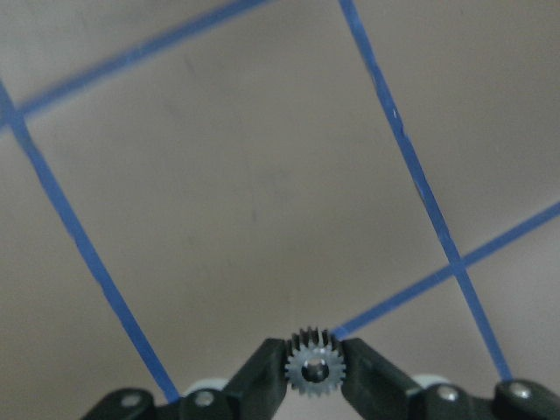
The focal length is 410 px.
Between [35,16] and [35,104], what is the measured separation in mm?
58

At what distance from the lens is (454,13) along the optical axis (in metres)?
0.298

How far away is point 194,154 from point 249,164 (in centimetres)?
3.9

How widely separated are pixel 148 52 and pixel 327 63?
12.5cm

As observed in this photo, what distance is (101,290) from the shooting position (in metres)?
0.289

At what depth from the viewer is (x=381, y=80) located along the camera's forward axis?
0.297 m

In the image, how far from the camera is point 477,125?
309 mm

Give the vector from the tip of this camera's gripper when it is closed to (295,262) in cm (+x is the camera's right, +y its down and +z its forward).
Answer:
(-0.2, -2.0, 14.3)

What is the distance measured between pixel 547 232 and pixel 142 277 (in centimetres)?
31.7

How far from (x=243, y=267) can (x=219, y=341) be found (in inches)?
2.32

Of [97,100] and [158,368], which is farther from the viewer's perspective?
[158,368]

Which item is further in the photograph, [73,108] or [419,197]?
[419,197]

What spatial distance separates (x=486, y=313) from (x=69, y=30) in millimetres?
371

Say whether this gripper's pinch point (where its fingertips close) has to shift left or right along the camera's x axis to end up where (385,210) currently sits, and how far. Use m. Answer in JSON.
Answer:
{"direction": "right", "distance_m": 0.067}

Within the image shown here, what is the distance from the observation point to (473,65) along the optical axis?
0.304m

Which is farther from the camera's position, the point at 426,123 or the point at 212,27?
the point at 426,123

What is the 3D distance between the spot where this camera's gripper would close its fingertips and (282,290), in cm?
14.4

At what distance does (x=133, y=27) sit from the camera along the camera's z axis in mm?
274

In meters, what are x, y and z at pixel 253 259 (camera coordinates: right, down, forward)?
(-0.020, 0.035, 0.299)

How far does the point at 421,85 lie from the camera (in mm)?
301

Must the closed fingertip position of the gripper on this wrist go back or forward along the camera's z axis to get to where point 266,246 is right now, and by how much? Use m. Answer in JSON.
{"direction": "forward", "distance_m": 0.139}

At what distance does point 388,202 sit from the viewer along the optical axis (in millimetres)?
307

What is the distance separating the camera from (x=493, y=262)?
322mm

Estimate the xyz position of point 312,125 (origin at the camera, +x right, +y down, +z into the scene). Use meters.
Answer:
(0.023, -0.062, 0.295)

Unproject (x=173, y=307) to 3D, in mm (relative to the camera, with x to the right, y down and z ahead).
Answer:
(-78, 70, 296)
